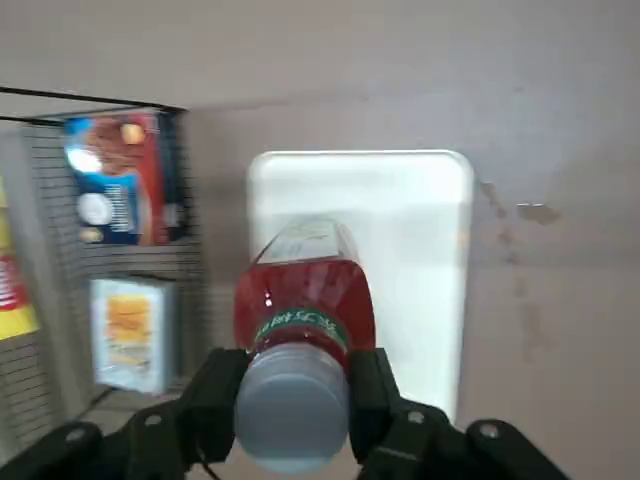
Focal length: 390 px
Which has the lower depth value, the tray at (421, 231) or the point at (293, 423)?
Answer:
the point at (293, 423)
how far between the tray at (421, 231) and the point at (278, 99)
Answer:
about 0.238 metres
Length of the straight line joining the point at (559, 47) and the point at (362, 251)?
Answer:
about 0.311 metres
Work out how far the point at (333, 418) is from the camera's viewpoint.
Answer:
about 0.114 metres
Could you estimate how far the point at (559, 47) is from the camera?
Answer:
about 0.411 metres
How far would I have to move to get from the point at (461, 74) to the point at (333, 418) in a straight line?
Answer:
about 0.428 metres
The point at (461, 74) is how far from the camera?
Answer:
about 0.432 metres
